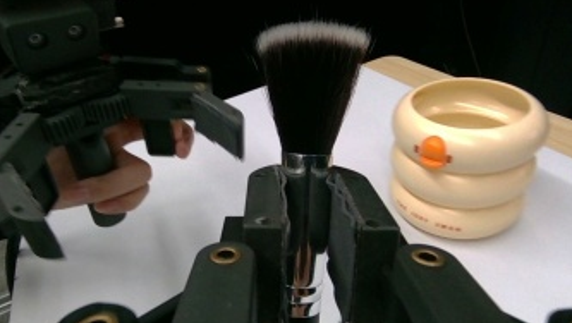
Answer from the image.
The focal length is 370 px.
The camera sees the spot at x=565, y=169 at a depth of 35.0 cm.
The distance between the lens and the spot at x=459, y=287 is 5.9 cm.
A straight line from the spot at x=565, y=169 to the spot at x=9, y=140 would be 42.2 cm long.
